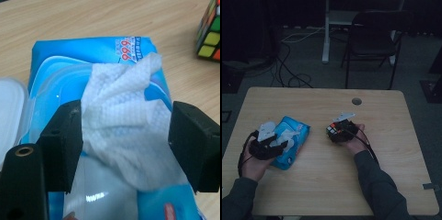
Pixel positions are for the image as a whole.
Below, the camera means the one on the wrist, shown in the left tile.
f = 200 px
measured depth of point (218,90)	23.3 centimetres
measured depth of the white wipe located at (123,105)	13.3 centimetres
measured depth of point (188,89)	23.5 centimetres
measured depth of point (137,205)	10.5 centimetres
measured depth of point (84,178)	10.2 centimetres
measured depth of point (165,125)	11.9 centimetres
